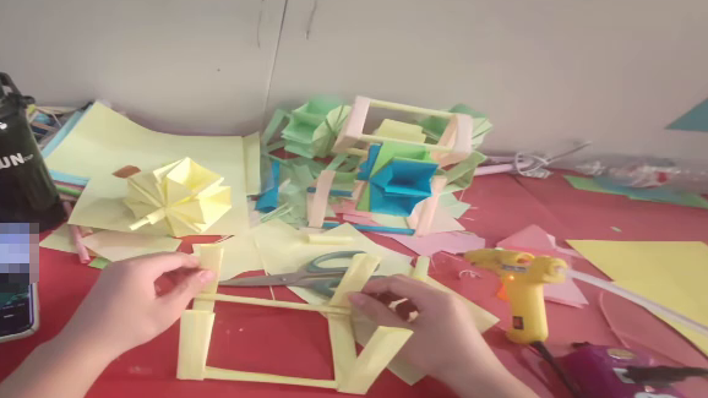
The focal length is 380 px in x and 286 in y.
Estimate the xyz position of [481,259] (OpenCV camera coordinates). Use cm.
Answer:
(12.7, 8.6, 45.4)

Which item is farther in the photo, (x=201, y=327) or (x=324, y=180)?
(x=324, y=180)

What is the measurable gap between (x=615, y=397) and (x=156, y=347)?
0.367 metres

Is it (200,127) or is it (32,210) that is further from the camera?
(200,127)

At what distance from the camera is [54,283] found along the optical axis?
11.70 inches

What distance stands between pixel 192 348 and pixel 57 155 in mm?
427

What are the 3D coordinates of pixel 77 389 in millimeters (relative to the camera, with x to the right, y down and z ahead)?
(-172, 162, 190)

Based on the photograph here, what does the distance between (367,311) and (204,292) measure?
14.8cm

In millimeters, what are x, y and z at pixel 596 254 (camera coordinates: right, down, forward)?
(289, 99, 590)

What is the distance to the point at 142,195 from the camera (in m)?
0.371

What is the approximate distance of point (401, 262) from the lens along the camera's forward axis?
1.533ft

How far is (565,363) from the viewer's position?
0.377m

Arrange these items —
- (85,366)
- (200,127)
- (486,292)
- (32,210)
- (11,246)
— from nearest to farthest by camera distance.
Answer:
(85,366), (11,246), (32,210), (486,292), (200,127)

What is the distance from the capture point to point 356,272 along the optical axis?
0.327 meters

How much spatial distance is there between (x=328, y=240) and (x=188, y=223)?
0.548 ft

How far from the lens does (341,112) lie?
584mm

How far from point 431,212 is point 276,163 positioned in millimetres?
237

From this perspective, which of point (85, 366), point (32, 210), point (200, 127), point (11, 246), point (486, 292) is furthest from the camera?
point (200, 127)

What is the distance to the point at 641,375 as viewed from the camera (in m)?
0.359

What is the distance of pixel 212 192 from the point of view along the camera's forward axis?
14.79 inches

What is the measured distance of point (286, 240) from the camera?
1.459 feet

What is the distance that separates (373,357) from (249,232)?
23.5 cm
